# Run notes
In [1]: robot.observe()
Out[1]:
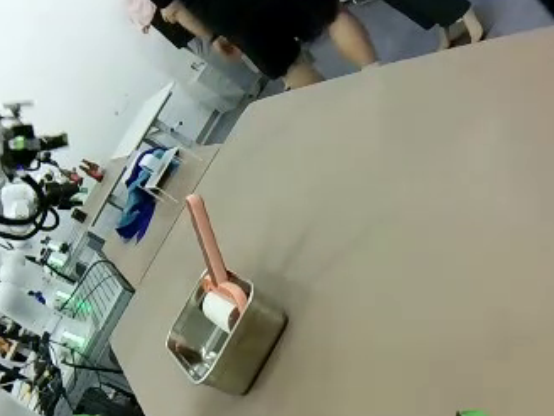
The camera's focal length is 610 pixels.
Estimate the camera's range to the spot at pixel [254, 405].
0.617 meters or so.

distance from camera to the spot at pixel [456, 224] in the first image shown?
Around 0.512 meters.

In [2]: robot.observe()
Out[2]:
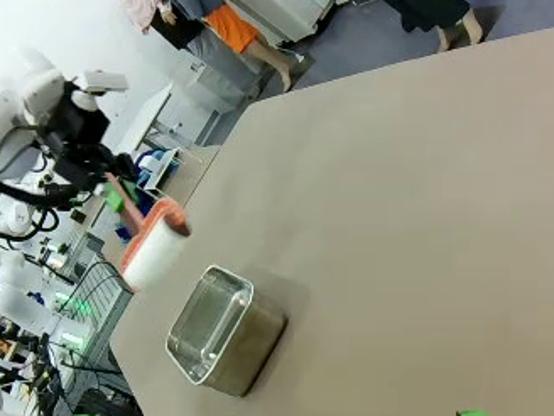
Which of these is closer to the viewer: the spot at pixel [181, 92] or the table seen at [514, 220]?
the table seen at [514, 220]

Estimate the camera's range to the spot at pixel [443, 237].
It's about 0.518 meters away.

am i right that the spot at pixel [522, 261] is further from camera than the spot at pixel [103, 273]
No.

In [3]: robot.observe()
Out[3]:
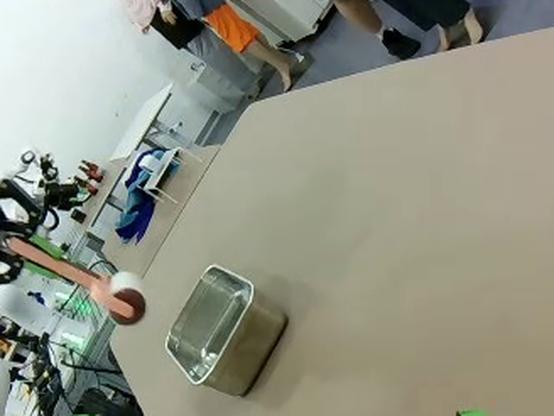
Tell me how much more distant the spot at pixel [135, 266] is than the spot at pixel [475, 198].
Roughly 1.810 meters farther from the camera.

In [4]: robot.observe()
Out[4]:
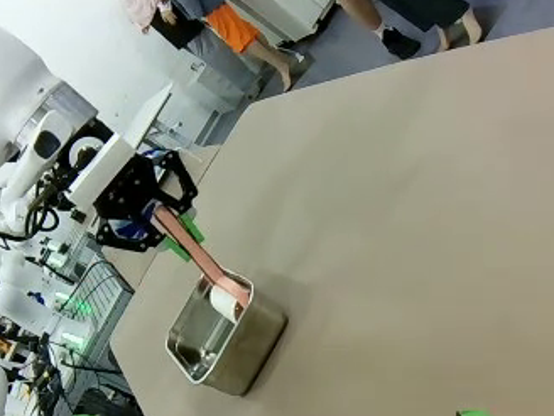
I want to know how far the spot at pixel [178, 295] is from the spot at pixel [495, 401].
Roughly 0.706 meters.

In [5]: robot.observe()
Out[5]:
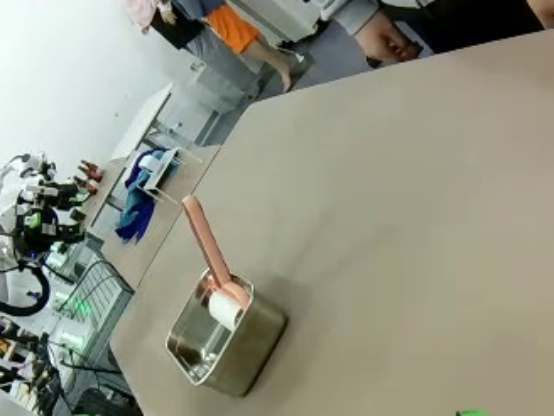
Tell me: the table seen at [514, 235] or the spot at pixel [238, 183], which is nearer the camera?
It's the table seen at [514, 235].

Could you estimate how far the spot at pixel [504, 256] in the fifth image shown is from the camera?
0.444 meters.

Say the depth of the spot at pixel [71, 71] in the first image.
I'd estimate 4.417 meters.

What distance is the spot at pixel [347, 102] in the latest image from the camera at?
It's roughly 0.876 meters from the lens.

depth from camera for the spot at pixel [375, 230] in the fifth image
Roughly 0.617 meters.

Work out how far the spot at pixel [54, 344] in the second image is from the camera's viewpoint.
2.151 meters from the camera.

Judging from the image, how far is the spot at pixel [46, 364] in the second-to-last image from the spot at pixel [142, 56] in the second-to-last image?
~2.833 meters

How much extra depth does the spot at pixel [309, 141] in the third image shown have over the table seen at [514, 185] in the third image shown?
Close to 0.424 meters.

